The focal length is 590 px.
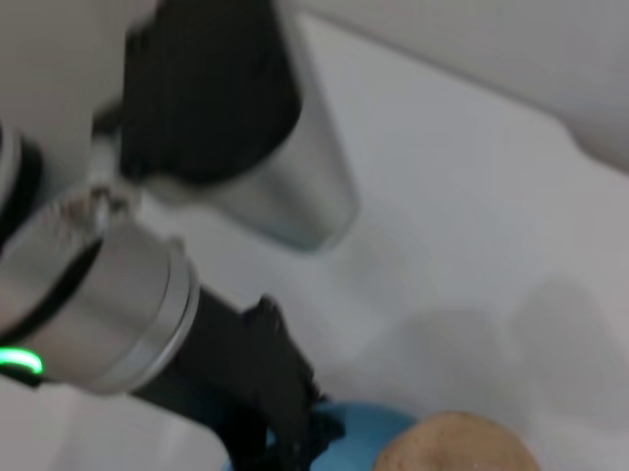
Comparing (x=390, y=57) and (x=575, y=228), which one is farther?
(x=390, y=57)

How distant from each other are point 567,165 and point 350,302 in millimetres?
202

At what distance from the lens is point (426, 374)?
387mm

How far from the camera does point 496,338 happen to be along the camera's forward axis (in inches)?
15.43

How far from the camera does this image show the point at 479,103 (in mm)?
535

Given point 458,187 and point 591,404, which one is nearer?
point 591,404

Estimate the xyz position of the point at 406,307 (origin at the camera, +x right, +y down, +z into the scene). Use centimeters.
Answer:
(6.1, 5.0, 42.3)

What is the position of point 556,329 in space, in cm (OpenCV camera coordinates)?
(15.1, 5.9, 38.6)

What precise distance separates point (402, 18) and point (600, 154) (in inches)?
8.46

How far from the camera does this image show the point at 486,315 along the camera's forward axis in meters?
0.404

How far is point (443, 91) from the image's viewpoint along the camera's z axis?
558 mm

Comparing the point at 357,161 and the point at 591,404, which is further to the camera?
the point at 357,161

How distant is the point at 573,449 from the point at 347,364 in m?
0.145

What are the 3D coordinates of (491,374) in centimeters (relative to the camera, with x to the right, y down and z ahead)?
(10.8, 8.7, 37.7)

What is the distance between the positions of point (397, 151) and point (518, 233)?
137 millimetres

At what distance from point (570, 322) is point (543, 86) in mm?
195

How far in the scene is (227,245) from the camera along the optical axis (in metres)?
0.504

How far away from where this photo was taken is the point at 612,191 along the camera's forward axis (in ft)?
1.450

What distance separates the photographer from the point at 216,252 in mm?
503

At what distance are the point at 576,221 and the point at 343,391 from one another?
20.7 centimetres

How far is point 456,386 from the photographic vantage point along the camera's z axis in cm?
37.8
